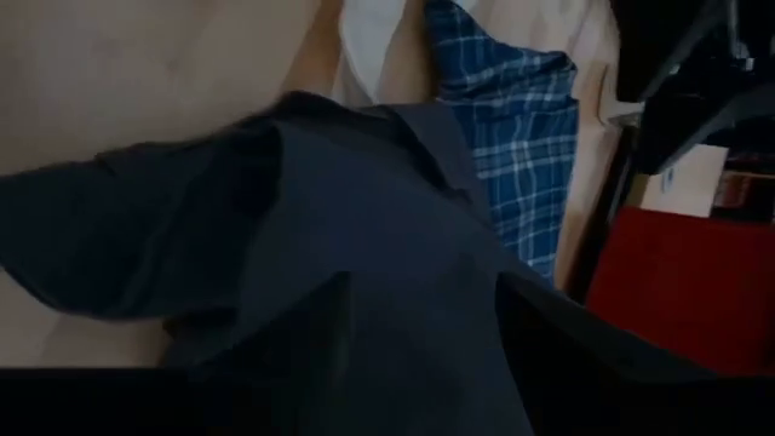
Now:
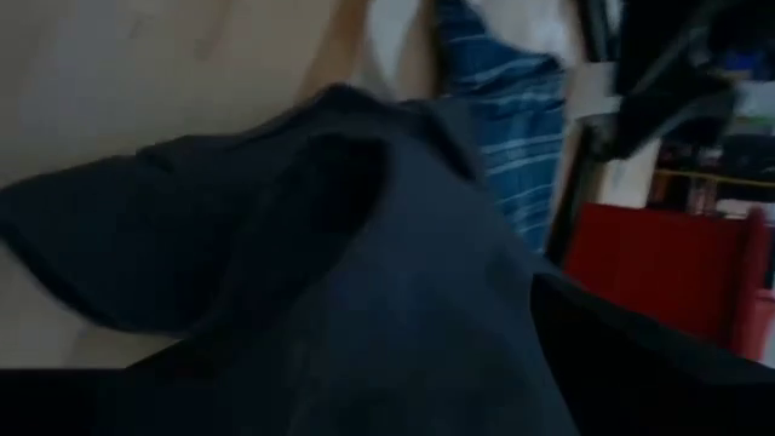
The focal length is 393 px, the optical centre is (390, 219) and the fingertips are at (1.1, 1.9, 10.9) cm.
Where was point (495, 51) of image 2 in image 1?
[489, 52]
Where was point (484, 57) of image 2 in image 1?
[476, 58]
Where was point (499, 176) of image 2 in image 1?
[496, 179]
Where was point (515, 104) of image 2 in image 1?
[516, 105]
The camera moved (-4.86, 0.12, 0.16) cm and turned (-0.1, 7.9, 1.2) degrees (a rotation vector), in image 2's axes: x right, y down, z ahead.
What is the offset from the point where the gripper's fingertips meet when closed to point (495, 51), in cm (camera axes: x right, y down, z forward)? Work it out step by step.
Same point in image 1: (489, 52)
Lens distortion: small
Without the rotation = (489, 52) rotated by (0.1, -7.9, -1.2) degrees = (430, 54)
Shift in x = 430 − 495 = -65 px
Pixels from centre = 430 − 390 = 40 px
Depth = (focal length × move right − pixels from centre × move ahead) ÷ shift = (393 × (-4.86) − 40 × 0.16) ÷ (-65) = (-1909.98 − 6.4) ÷ (-65) = -1916.38 ÷ (-65) = 29.5 cm
Right of the camera = (x − centre x) × depth ÷ focal length = (495 − 390) × 29.5 ÷ 393 = 7.9 cm
Down from the camera = (y − centre y) × depth ÷ focal length = (51 − 219) × 29.5 ÷ 393 = -12.6 cm
Offset = (right, down, depth) − fingertips = (7.9, -12.6, 29.5) − (1.1, 1.9, 10.9) = (6.8, -14.5, 18.6) cm
Is that point where the fingertips would close? no
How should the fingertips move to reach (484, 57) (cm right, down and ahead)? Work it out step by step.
Same point in image 1: (476, 58)
Lens distortion: small
Without the rotation = (476, 58) rotated by (0.1, -7.9, -1.2) degrees = (417, 59)
Shift in x = 417 − 484 = -67 px
Pixels from centre = 417 − 390 = 27 px
Depth = (focal length × move right − pixels from centre × move ahead) ÷ shift = (393 × (-4.86) − 27 × 0.16) ÷ (-67) = (-1909.98 − 4.32) ÷ (-67) = -1914.3 ÷ (-67) = 28.6 cm
Right of the camera ≈ 6.9 cm
Down from the camera ≈ -11.9 cm
Offset = (right, down, depth) − fingertips = (6.9, -11.9, 28.6) − (1.1, 1.9, 10.9) = (5.8, -13.8, 17.7) cm
Is that point where the fingertips would close? no
